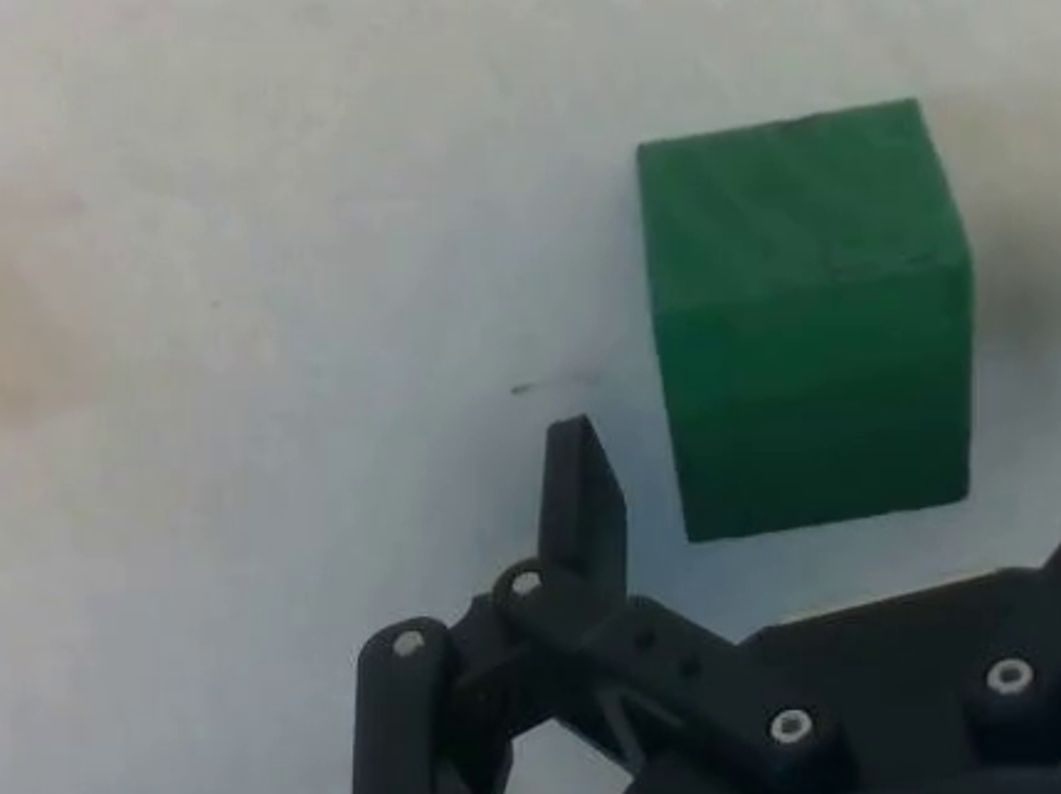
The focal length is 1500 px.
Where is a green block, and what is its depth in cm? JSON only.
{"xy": [808, 314], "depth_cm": 22.3}
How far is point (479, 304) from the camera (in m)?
0.276
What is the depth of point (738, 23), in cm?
24.3
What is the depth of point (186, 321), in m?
0.275
